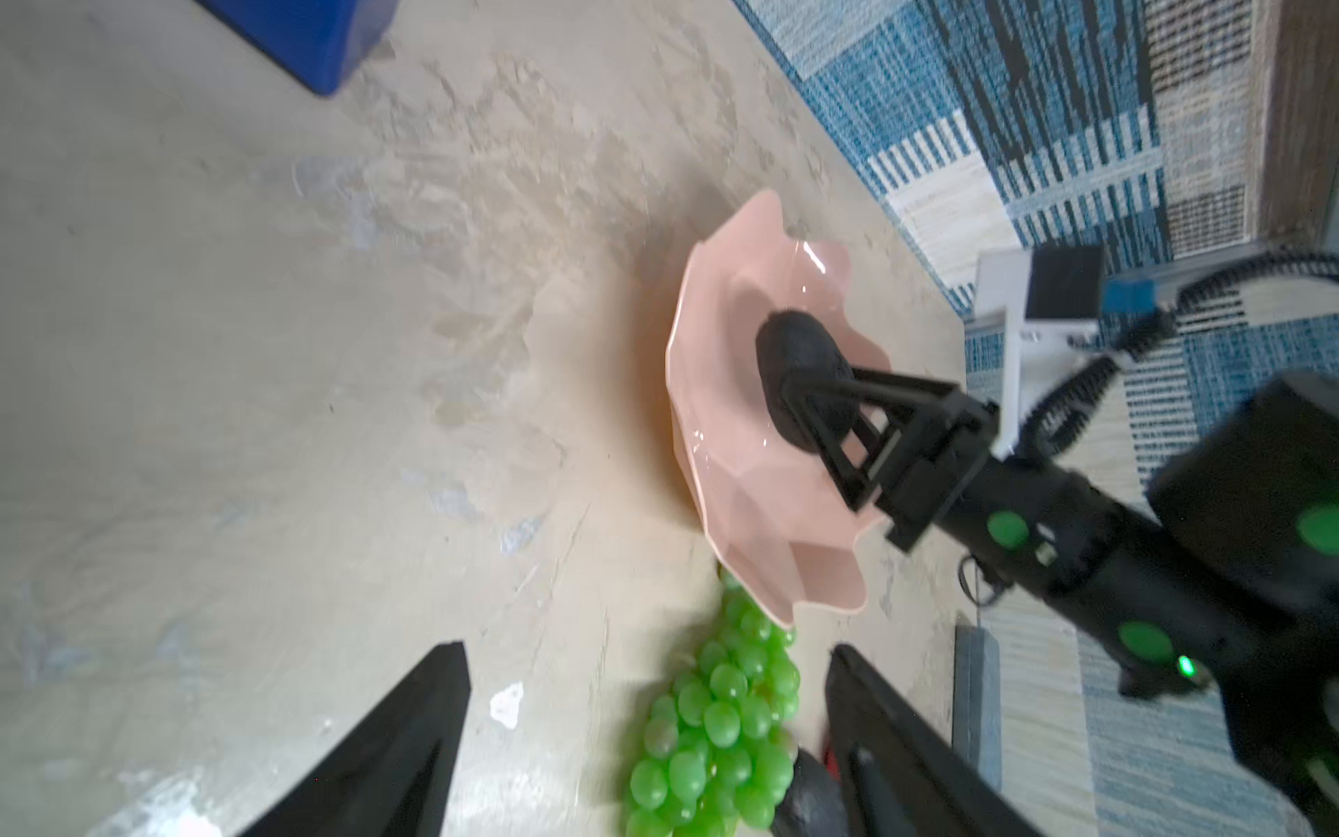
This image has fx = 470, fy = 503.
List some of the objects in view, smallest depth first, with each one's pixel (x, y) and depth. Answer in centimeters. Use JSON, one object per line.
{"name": "green grape bunch", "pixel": [717, 754], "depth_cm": 24.5}
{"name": "pink bowl", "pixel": [769, 509], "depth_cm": 34.0}
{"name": "blue patterned rug", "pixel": [976, 126], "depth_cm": 54.4}

